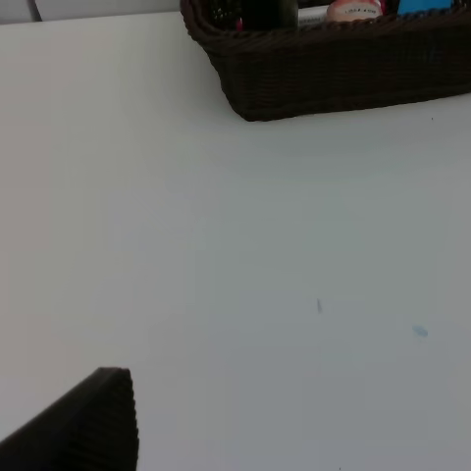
### To get my fingers lined up with the dark basket located at (361, 69), which way and how far do I move sideways? Use a full sentence.
Lining my fingers up with the dark basket located at (361, 69) takes a sideways move of 0.04 m to the right.

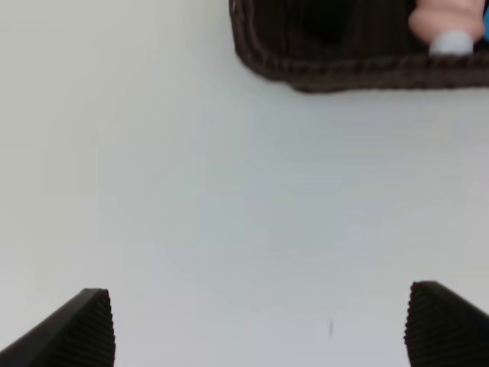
### To get my fingers lined up with the dark brown basket located at (336, 73), which way and how far do I move sideways? Use a full sentence.
Lining my fingers up with the dark brown basket located at (336, 73) takes a sideways move of 0.05 m to the right.

